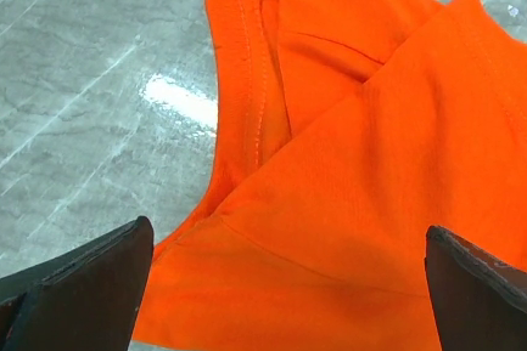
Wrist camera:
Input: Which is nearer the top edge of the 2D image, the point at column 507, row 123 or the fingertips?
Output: The point at column 507, row 123 is nearer the top of the 2D image than the fingertips.
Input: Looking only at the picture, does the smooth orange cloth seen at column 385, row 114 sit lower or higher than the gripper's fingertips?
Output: In the picture, the smooth orange cloth seen at column 385, row 114 appears higher than the gripper's fingertips.
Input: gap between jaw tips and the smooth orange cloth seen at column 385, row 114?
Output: 135 millimetres, roughly.
